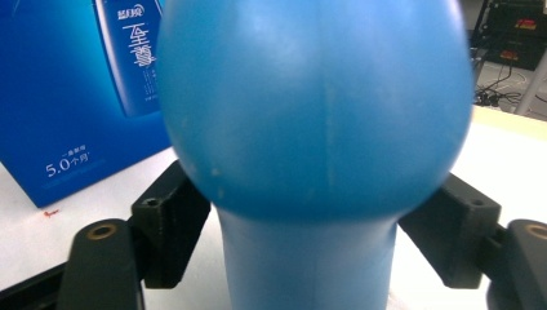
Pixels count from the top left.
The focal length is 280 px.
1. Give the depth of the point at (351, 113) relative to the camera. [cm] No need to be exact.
Around 4 cm
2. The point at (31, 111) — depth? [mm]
Around 203 mm
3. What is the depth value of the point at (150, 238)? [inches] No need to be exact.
Around 3 in
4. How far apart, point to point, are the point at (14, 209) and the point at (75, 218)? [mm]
Around 62 mm
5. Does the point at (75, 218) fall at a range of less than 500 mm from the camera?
Yes
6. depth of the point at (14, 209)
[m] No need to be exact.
Around 0.24 m
